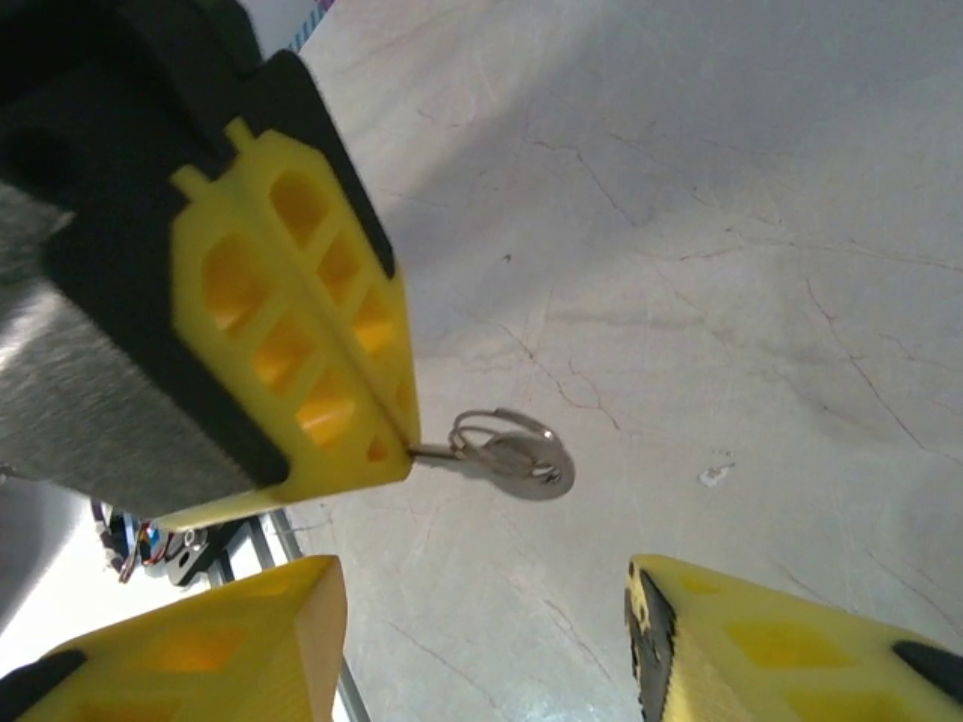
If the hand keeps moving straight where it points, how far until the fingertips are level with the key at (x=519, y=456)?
1.7 cm
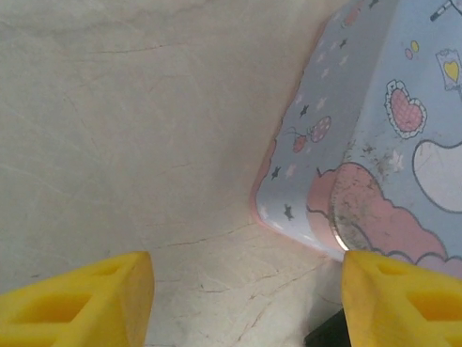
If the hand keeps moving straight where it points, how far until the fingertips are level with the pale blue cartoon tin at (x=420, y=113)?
4.6 cm
